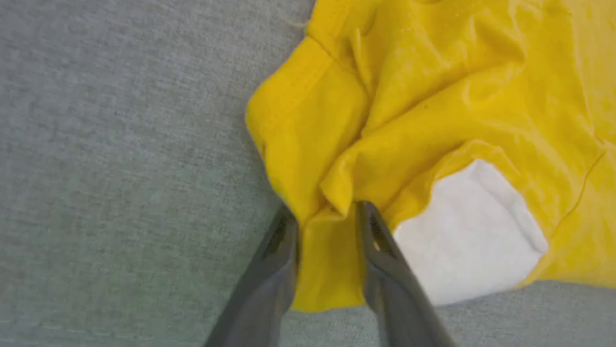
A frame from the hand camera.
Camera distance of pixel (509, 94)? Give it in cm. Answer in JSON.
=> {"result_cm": 12.2}
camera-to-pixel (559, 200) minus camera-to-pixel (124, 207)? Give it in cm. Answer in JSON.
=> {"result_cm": 3.1}
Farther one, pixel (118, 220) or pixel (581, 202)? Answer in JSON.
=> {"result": "pixel (581, 202)"}
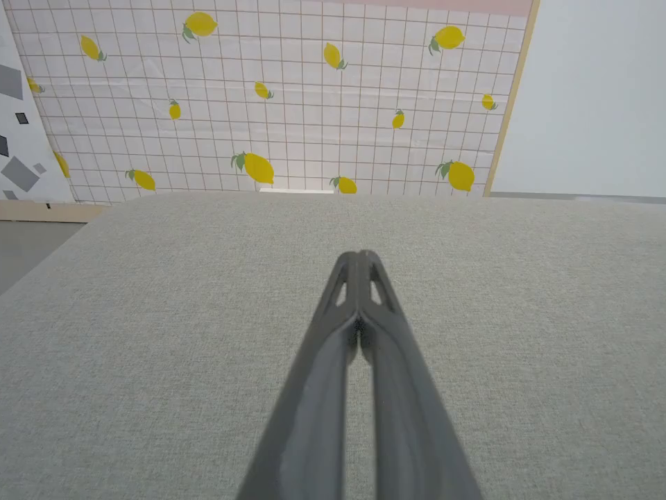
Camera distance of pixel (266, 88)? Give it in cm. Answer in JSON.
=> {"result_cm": 83.9}
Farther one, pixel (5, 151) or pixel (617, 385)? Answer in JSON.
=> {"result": "pixel (5, 151)"}
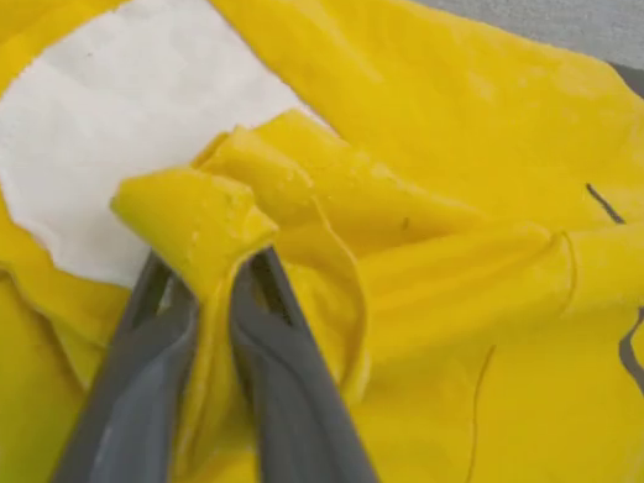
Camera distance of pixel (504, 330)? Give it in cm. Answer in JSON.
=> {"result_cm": 14.1}
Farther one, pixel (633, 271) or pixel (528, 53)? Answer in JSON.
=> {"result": "pixel (528, 53)"}
